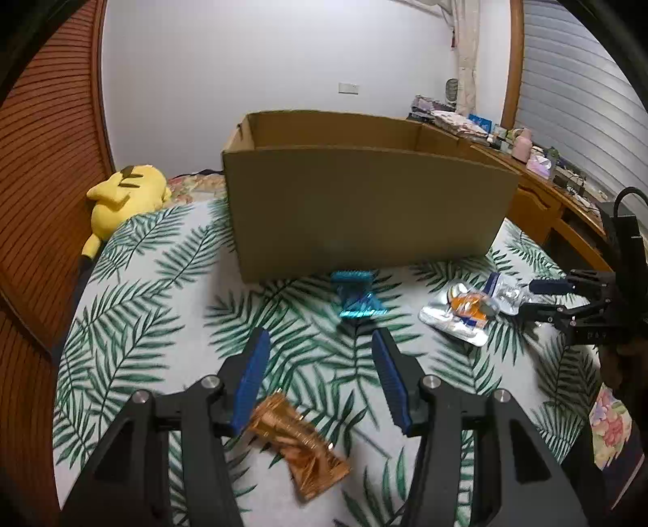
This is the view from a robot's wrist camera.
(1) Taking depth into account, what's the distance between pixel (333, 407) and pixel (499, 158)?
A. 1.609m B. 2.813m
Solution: A
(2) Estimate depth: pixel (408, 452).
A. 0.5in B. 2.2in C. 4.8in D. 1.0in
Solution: C
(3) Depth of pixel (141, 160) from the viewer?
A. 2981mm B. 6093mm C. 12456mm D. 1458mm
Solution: D
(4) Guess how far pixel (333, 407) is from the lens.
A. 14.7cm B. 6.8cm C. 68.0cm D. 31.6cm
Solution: A
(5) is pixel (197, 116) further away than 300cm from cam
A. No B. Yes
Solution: A
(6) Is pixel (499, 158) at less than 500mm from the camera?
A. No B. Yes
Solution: A
